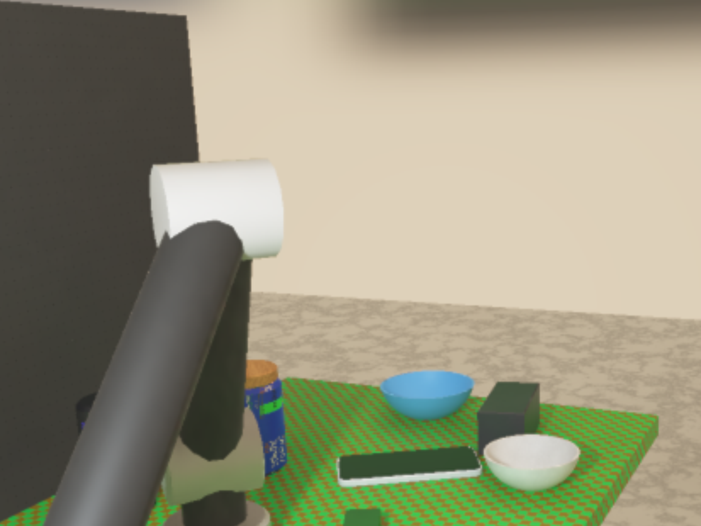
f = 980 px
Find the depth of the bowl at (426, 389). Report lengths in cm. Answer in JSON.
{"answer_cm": 130.4}
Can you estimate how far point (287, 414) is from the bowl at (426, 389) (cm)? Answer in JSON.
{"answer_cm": 18.8}
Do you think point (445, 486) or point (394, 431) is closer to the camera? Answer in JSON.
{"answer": "point (445, 486)"}
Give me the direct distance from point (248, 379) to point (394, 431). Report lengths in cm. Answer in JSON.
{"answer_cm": 23.2}
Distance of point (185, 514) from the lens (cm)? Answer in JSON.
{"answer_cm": 88.0}
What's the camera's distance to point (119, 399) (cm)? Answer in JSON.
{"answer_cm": 62.3}
